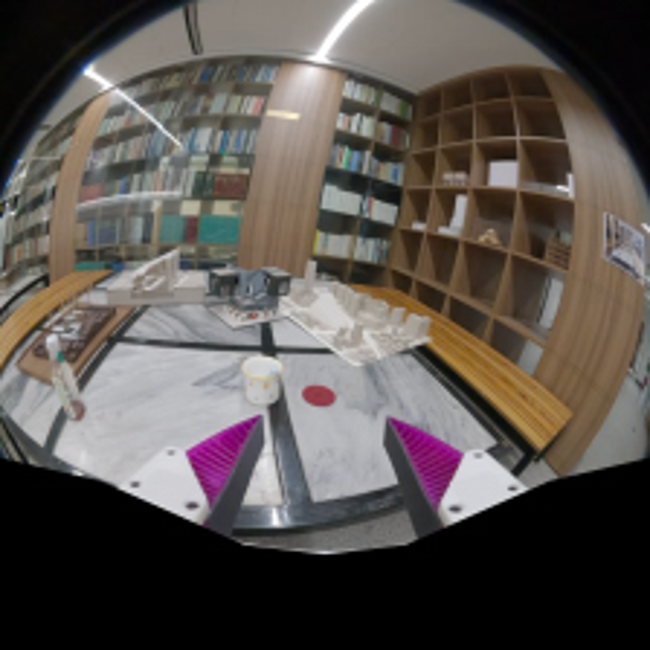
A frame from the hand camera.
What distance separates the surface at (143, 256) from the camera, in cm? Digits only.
212.7

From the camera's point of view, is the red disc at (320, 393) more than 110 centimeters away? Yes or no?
No

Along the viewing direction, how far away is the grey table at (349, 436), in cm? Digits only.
54.2

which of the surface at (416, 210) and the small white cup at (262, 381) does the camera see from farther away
surface at (416, 210)

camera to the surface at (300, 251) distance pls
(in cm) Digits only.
259.8

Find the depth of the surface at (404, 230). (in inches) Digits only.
106.4

